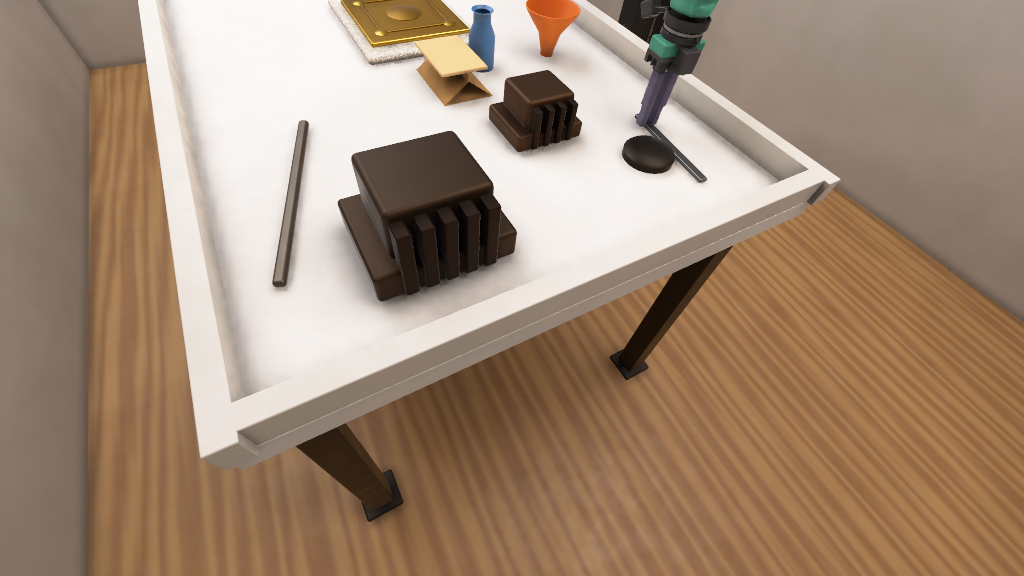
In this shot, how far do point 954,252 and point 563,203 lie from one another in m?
1.975

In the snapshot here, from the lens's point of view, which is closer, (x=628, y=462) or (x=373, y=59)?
(x=373, y=59)

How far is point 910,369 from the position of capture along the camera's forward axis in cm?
139.6

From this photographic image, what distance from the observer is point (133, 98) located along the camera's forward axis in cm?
189.5

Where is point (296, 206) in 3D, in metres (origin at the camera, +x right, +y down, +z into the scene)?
(-0.298, -0.113, 0.576)

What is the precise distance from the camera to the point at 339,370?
1.325 ft

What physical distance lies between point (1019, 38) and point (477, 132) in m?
1.875

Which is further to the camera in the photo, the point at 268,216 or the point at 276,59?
the point at 276,59

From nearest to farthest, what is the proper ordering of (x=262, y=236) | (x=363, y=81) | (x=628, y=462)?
(x=262, y=236) < (x=363, y=81) < (x=628, y=462)

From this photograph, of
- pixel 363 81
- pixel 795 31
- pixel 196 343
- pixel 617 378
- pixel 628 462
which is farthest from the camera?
pixel 795 31

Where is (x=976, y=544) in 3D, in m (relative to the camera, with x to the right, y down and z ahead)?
(1.219, 0.673, 1.093)

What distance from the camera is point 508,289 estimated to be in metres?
0.534

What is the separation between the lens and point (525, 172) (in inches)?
26.49

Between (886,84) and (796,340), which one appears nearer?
(796,340)

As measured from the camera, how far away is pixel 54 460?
936 mm

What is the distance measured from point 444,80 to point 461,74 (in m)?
0.038

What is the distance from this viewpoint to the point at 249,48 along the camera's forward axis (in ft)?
2.702

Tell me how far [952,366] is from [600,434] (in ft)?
4.198

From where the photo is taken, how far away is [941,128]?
61.82 inches

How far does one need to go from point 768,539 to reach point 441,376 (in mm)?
1072

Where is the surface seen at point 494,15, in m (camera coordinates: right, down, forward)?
(-0.042, -0.660, 1.009)

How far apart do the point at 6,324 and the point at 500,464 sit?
3.942ft

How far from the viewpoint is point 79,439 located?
3.385 feet
